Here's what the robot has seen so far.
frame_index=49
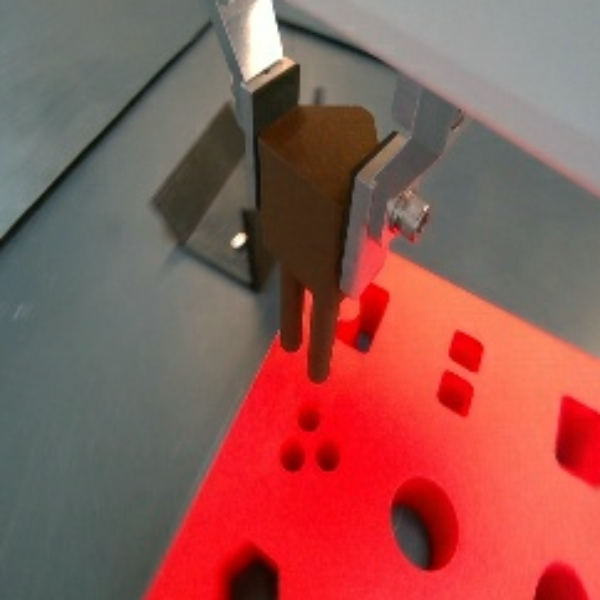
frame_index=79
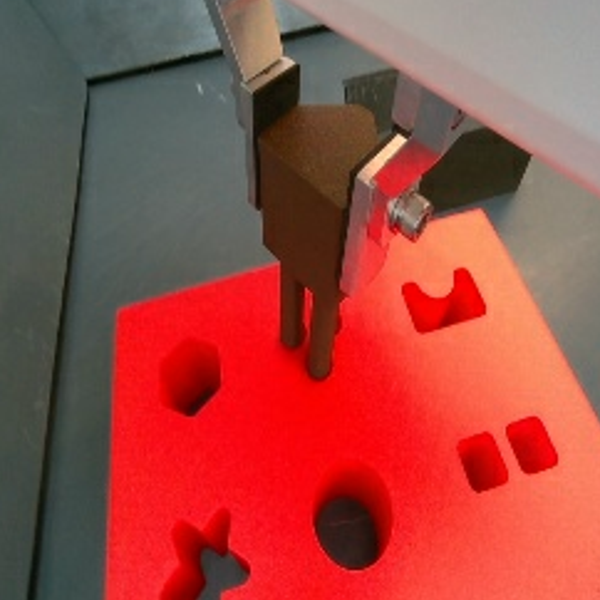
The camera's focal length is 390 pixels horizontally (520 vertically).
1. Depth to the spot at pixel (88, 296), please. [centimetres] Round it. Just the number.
29
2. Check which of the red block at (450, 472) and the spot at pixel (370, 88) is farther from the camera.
spot at pixel (370, 88)
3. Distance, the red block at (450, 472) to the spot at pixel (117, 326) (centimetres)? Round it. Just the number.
18
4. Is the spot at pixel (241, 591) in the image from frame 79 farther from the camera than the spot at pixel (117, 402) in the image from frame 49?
nope
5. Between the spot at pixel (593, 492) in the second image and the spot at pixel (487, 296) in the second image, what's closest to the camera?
spot at pixel (593, 492) in the second image
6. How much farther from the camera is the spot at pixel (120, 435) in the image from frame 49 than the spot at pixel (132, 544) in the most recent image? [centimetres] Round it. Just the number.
11
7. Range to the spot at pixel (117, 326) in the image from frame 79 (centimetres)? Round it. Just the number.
22
